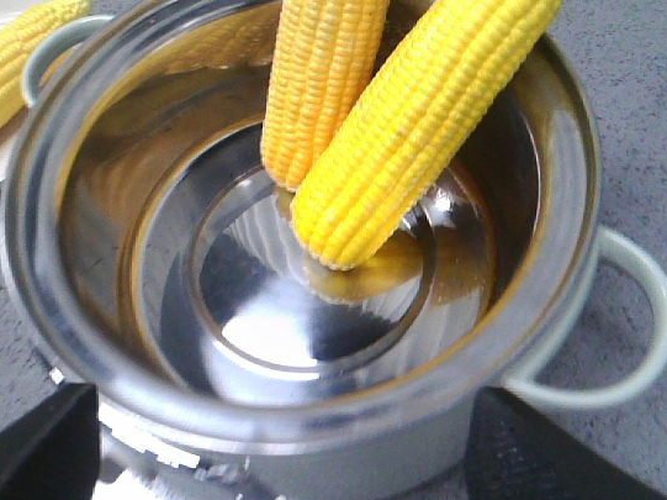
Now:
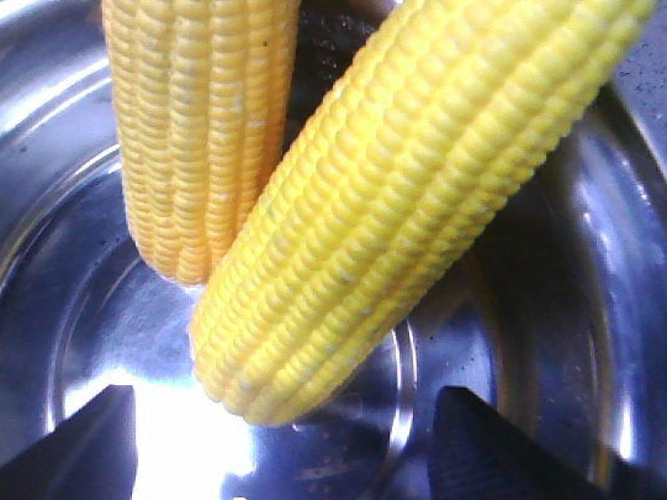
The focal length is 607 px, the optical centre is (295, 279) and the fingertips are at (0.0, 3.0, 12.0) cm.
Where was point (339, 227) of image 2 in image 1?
[401, 101]
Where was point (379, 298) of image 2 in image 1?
[418, 148]
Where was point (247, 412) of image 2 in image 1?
[325, 247]
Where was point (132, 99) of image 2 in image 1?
[292, 42]
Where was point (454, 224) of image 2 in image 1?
[463, 100]
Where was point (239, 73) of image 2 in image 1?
[355, 27]
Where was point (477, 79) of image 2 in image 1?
[478, 15]
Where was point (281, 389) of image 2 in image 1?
[352, 223]
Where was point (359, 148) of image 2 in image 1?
[417, 55]
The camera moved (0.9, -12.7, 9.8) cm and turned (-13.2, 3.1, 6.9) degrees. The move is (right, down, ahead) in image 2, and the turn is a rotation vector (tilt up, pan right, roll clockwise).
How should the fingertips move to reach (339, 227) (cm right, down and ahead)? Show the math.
In image 1: (401, 101)
Lens distortion: small
Without the rotation = (401, 101) rotated by (13.2, -3.1, -6.9) degrees = (343, -74)
Parallax in y = -74 - 227 = -301 px
Pixels from centre = -74 - 279 = -353 px
Depth = (focal length * move down - pixels from centre * move ahead) / parallax = (607 * (-12.7) - (-353) * 9.8) / (-301) = (-7708.9 - (-3459.4)) / (-301) = -4249.5 / (-301) = 14.1 cm
Right of the camera = (x - centre x) * depth / focal length = (339 - 295) * 14.1 / 607 = 1.0 cm
Down from the camera = (y - centre y) * depth / focal length = (227 - 279) * 14.1 / 607 = -1.2 cm
From the fingertips = (right, down, depth) - fingertips = (1.0, -1.2, 14.1) - (0.0, 3.0, 12.0) = (1.0, -4.2, 2.1) cm
Between the fingers? no
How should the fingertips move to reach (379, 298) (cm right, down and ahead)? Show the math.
In image 1: (418, 148)
Lens distortion: small
Without the rotation = (418, 148) rotated by (13.2, -3.1, -6.9) degrees = (366, -20)
Parallax in y = -20 - 298 = -318 px
Pixels from centre = -20 - 279 = -299 px
Depth = (focal length * move down - pixels from centre * move ahead) / parallax = (607 * (-12.7) - (-299) * 9.8) / (-318) = (-7708.9 - (-2930.2)) / (-318) = -4778.7 / (-318) = 15.0 cm
Right of the camera = (x - centre x) * depth / focal length = (379 - 295) * 15.0 / 607 = 2.1 cm
Down from the camera = (y - centre y) * depth / focal length = (298 - 279) * 15.0 / 607 = 0.5 cm
From the fingertips = (right, down, depth) - fingertips = (2.1, 0.5, 15.0) - (0.0, 3.0, 12.0) = (2.1, -2.5, 3.0) cm
Between the fingers? no
